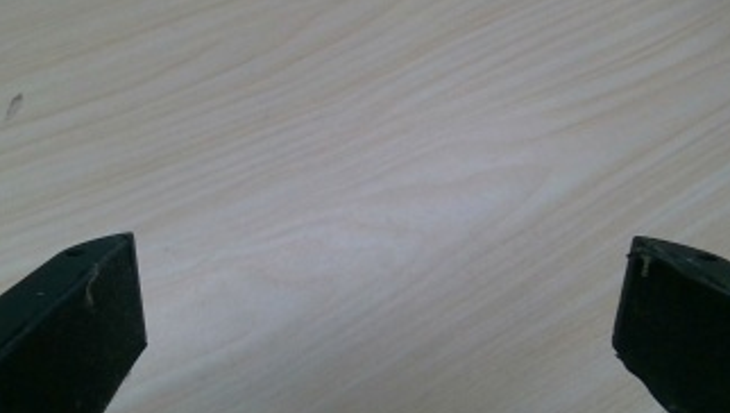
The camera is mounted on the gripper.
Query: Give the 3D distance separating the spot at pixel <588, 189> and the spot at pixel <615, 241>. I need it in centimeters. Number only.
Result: 2.3
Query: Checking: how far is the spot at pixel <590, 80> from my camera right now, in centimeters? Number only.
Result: 22.3
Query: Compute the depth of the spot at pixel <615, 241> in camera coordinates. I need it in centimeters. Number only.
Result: 17.9
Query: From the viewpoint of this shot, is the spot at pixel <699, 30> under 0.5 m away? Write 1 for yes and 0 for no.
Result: 1
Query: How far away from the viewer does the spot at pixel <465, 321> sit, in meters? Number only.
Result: 0.163
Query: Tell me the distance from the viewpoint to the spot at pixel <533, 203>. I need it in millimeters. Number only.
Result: 188
